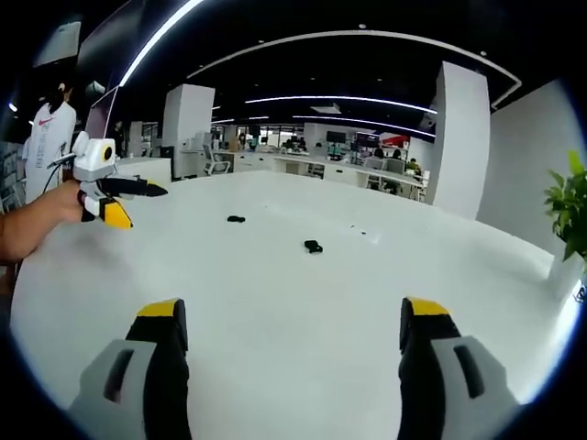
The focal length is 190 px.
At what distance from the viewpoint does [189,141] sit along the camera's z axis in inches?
143.19

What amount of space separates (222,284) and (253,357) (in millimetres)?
93

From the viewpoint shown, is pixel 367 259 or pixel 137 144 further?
pixel 137 144

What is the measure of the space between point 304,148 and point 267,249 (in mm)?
4437

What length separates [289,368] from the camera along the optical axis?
0.111 metres

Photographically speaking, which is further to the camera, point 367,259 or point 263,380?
point 367,259

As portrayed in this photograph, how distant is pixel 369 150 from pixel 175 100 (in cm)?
473.8

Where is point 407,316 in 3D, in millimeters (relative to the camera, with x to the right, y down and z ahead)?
(62, 54, 82)

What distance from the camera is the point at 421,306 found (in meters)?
0.084

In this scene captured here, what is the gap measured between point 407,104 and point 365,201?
3.947 m

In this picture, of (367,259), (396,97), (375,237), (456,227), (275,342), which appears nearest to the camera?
(275,342)

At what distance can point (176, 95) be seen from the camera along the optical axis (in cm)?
340.5

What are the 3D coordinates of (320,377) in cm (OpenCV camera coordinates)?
(2.0, 11.5, 10.4)

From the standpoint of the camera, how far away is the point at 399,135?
440.7 centimetres

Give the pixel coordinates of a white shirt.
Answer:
(50, 137)

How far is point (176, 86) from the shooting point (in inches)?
132.00

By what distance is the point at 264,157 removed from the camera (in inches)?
101.05

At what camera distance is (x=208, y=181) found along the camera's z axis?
68.7cm
